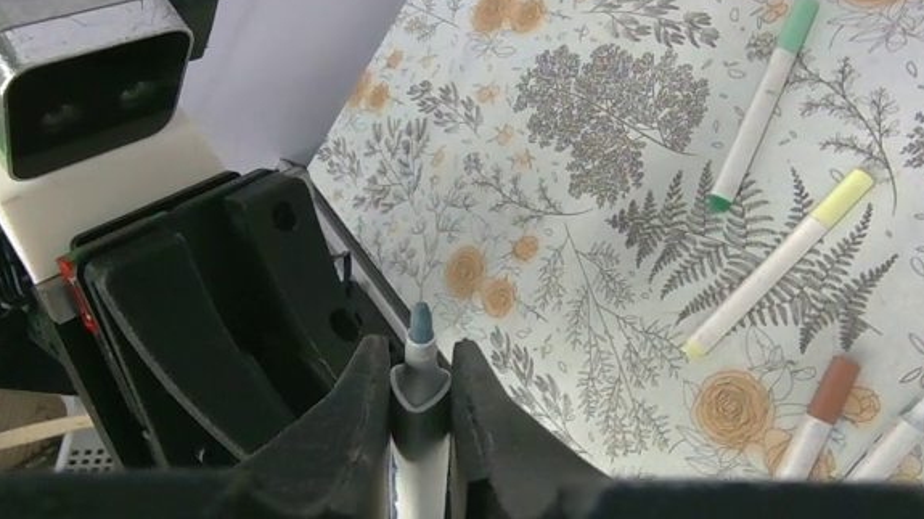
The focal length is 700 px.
1. If the picture stays fixed, which way must the frame move to put the brown cap seen at (839, 378) in the centre, left or right?
Right
2. If this photo were flipped left to right, which half would the brown cap seen at (839, 378) appear in, right or left?
Left
